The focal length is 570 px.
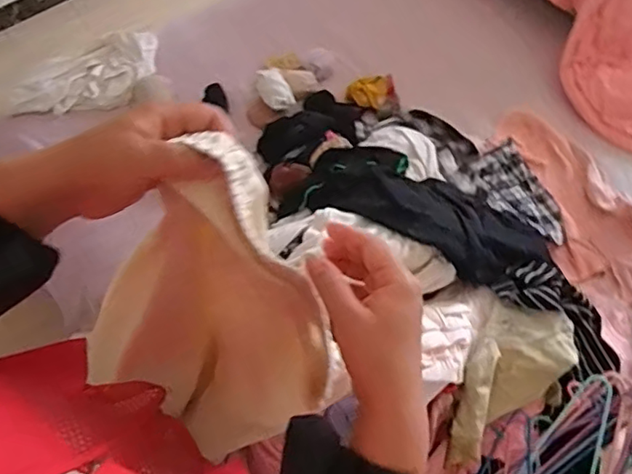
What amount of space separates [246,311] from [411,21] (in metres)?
1.039

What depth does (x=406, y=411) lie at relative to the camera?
1.228ft

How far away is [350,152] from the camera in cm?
106.3

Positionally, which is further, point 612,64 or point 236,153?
point 612,64

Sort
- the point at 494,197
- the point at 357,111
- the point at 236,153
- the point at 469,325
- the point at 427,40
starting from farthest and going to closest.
1. the point at 427,40
2. the point at 357,111
3. the point at 494,197
4. the point at 469,325
5. the point at 236,153

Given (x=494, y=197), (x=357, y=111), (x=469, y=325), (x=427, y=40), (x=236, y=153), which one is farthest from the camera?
(x=427, y=40)

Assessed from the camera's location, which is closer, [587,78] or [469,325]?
[469,325]

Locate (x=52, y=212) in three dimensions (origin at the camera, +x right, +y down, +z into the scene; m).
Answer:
(-0.188, -0.017, 0.399)

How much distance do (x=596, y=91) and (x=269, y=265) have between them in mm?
1058

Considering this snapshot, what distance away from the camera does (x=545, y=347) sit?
2.953 ft

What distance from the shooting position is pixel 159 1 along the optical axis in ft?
6.650

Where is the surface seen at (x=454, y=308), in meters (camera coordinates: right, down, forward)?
(0.216, 0.112, 0.902)

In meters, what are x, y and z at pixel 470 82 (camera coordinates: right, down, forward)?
(0.357, -0.357, 1.336)

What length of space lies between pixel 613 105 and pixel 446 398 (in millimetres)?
762

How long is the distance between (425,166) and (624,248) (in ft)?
1.342

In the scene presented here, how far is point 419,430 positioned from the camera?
374 mm

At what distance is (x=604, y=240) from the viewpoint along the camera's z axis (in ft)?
3.656

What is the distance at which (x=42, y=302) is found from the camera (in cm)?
101.6

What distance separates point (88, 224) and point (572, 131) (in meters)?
1.007

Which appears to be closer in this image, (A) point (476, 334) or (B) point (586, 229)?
(A) point (476, 334)

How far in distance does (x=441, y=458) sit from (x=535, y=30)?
3.226ft

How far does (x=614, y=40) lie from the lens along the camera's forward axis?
3.942 ft

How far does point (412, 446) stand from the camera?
37.0 cm
